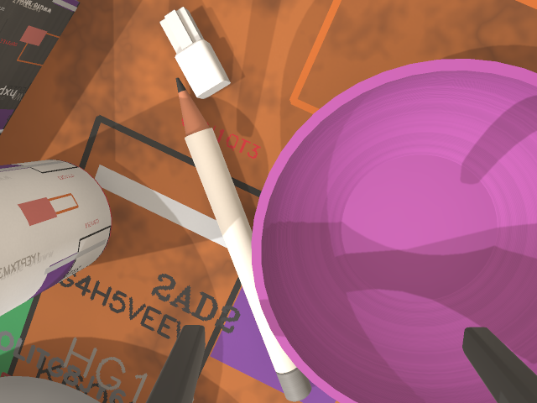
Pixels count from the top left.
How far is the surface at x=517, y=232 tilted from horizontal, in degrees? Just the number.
33
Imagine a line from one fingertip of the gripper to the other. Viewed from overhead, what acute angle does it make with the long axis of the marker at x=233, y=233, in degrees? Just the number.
69
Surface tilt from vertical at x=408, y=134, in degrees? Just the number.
54
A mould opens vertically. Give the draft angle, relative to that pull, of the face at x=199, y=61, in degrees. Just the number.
90
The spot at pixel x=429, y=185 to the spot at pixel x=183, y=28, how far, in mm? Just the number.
117
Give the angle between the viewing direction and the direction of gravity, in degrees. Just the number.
13
